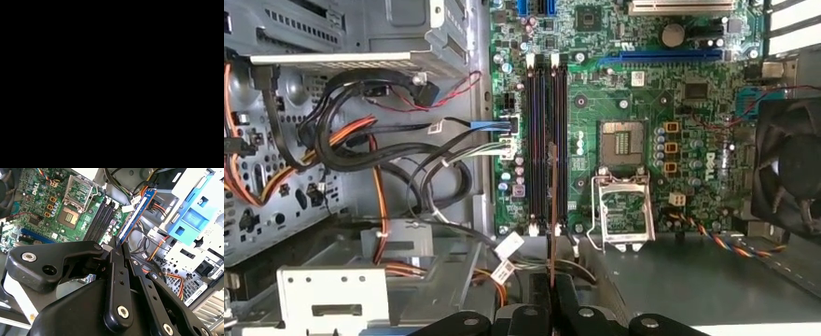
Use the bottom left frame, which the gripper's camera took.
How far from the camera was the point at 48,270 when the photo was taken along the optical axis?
0.07 m

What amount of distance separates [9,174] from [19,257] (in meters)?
0.23

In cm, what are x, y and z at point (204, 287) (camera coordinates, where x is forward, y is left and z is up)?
(23.7, -16.1, -6.1)

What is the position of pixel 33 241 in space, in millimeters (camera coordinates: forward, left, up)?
(340, 193, 26)

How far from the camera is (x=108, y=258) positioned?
0.378ft

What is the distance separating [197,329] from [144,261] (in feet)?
0.81

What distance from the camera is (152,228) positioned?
300 millimetres

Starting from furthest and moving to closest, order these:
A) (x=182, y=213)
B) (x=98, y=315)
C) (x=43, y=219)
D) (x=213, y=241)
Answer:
(x=43, y=219), (x=213, y=241), (x=182, y=213), (x=98, y=315)

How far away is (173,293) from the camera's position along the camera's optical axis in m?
0.10

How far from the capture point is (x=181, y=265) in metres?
0.22

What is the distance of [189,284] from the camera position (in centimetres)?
27.2

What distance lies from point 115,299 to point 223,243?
0.744 feet

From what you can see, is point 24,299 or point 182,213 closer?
point 24,299

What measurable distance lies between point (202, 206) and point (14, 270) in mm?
211

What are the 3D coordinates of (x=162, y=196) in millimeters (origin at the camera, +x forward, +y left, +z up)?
(238, -87, 95)

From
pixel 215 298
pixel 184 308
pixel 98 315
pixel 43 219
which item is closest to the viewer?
pixel 98 315

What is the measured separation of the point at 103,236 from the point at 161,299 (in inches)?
10.05

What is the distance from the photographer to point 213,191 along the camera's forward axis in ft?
0.56

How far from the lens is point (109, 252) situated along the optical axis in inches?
4.99

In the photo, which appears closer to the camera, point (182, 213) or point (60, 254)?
point (60, 254)

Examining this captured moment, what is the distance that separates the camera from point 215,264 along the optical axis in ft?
0.75

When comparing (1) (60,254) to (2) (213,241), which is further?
(2) (213,241)

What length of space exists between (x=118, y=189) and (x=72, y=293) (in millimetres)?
287
